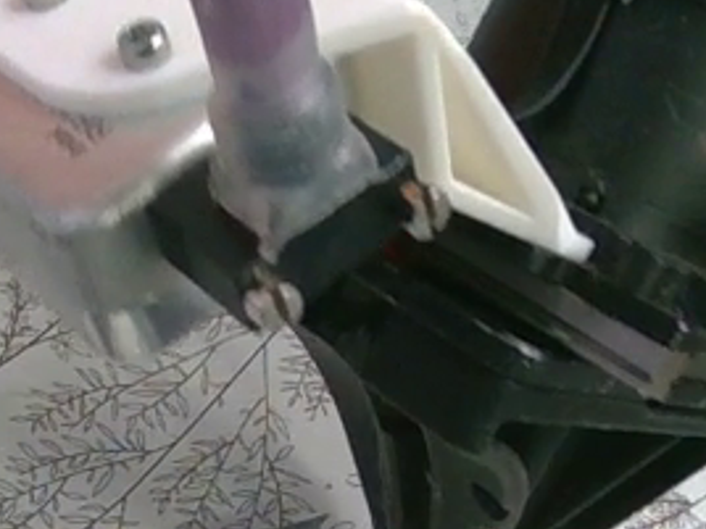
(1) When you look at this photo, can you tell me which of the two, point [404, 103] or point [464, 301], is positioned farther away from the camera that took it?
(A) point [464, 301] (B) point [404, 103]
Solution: A
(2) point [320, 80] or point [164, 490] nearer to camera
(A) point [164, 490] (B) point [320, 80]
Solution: B
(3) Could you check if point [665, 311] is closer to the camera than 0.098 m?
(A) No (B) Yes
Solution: A
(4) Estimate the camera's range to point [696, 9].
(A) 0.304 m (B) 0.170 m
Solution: B
